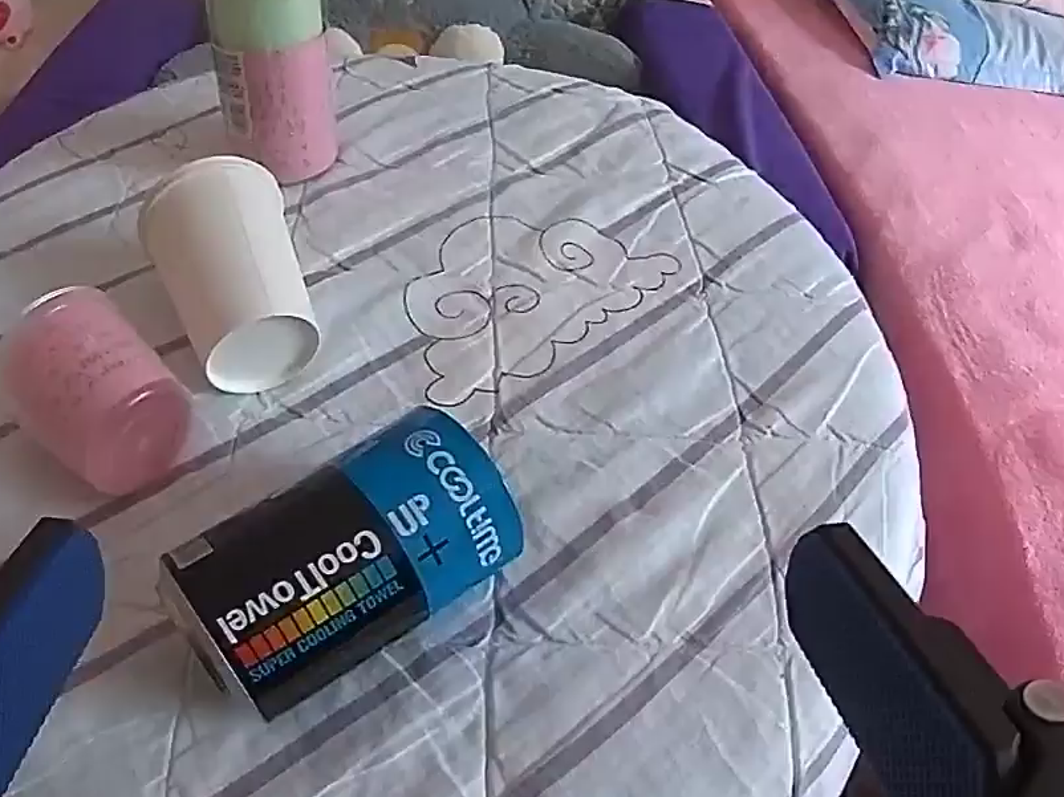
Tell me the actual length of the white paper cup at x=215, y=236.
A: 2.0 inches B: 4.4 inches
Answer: B
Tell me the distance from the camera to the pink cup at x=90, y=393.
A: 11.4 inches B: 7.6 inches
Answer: A
